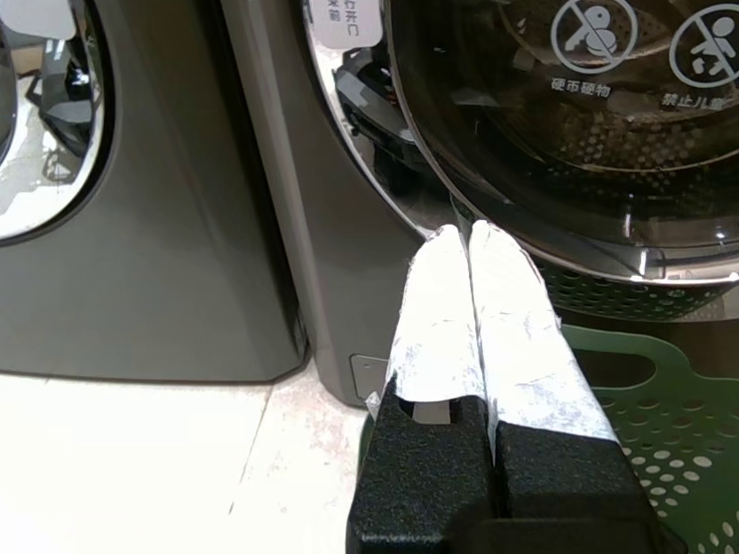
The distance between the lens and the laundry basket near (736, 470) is 52 centimeters.
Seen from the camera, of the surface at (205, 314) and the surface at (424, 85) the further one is the surface at (205, 314).
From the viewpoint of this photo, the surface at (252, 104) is 49 centimeters away.
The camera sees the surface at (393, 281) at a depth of 58 centimeters.
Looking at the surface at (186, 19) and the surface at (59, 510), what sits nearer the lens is the surface at (186, 19).
